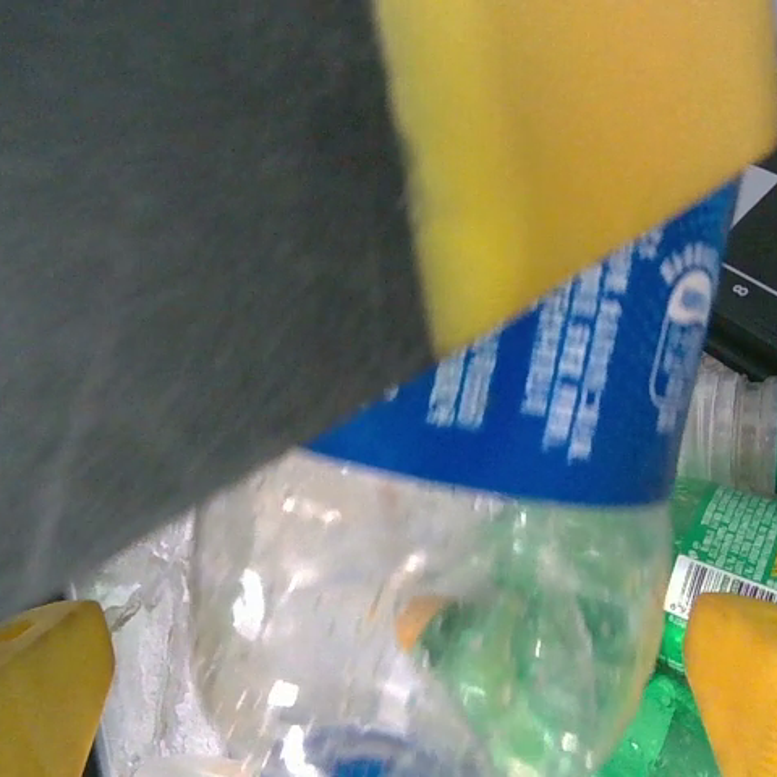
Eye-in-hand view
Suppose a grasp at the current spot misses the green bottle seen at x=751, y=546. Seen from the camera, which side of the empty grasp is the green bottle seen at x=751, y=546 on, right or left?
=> right
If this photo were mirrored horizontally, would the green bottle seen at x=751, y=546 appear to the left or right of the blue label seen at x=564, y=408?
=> left
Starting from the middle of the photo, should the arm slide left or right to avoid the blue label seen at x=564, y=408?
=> left
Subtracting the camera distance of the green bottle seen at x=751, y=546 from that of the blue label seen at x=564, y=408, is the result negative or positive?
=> negative
